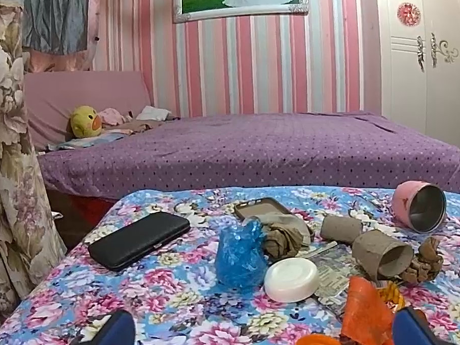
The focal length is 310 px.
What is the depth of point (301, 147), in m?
1.17
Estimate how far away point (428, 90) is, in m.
2.16
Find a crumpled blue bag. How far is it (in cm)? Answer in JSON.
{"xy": [238, 255], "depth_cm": 31.7}
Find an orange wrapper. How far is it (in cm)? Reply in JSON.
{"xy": [365, 315], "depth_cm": 25.3}
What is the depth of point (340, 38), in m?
2.61
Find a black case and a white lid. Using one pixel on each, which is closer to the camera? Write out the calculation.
Black case: at (137, 239), depth ≈ 42.3 cm
White lid: at (291, 279), depth ≈ 32.1 cm
Compare the depths: 32.1 < 42.3
Answer: white lid
